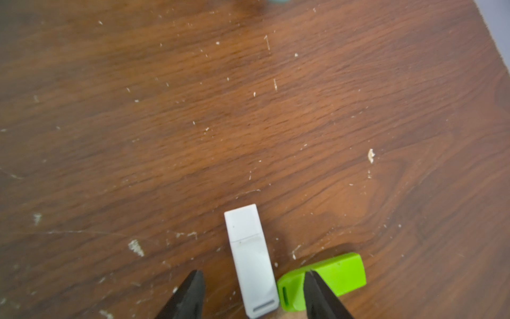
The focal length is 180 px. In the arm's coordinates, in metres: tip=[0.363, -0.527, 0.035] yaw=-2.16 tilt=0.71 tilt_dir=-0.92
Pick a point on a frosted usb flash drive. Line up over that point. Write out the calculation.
Frosted usb flash drive: pixel (254, 269)
Going straight down, the gripper lands at: (254, 269)
Error right in the image ≈ 0.000 m
Error up in the image ≈ 0.000 m
Image right, in the arm's axes = (cos(yaw), sin(yaw)) = (cos(-2.16), sin(-2.16)) = (-0.556, -0.831)
Image up, in the arm's axes = (-sin(yaw), cos(yaw)) = (0.831, -0.556)
Move = error right × image right + error up × image up = 0.000 × (-0.556, -0.831) + 0.000 × (0.831, -0.556) = (0.000, 0.000) m
Goal = tip + move = (0.363, -0.527) + (0.000, 0.000) = (0.363, -0.527) m
Distance to move = √(0.000² + 0.000²) = 0.000 m
Lined up to begin with (within 0.02 m)? 0.000 < 0.02, so yes
